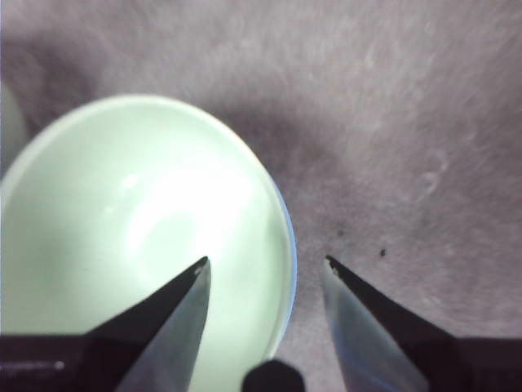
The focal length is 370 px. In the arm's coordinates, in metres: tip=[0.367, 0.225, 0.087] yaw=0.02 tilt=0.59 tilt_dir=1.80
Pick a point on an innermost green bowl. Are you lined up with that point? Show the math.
Innermost green bowl: pixel (136, 187)
Where the gripper would land: (276, 267)
Error right in the picture ≈ -0.082 m
Error up in the picture ≈ 0.044 m
Picture right, in the arm's axes = (cos(yaw), sin(yaw)) = (cos(0.02), sin(0.02)) = (1.000, 0.020)
Picture up, in the arm's axes = (-sin(yaw), cos(yaw)) = (-0.020, 1.000)
Move = error right * picture right + error up * picture up = -0.082 * (1.000, 0.020) + 0.044 * (-0.020, 1.000) = (-0.083, 0.042) m
Target = tip + move = (0.367, 0.225) + (-0.083, 0.042) = (0.284, 0.267) m
Length of the move = sqrt((-0.083)^2 + 0.042^2) = 0.093 m
Lined up (within 0.02 m)? 0.093 >= 0.02, so no
